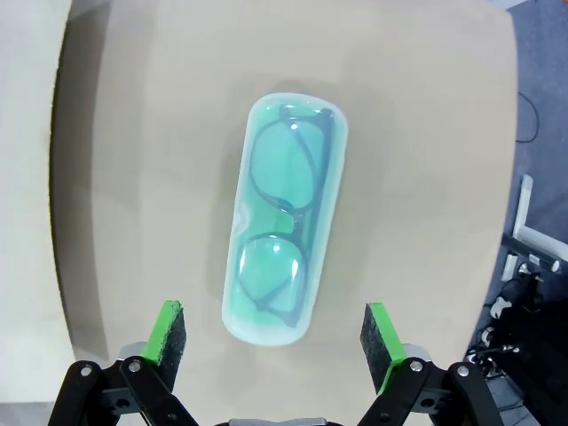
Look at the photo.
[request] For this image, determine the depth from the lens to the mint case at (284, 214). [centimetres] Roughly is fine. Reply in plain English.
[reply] From where the picture was taken, the mint case at (284, 214) is about 22 centimetres away.
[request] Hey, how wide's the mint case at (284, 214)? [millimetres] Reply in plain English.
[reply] The width across the mint case at (284, 214) works out to 71 millimetres.
